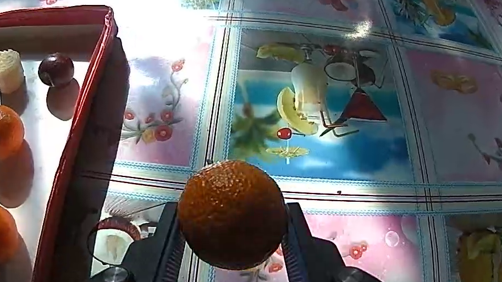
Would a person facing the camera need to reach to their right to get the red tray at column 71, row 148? yes
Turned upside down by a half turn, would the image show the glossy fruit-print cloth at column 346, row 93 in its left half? yes
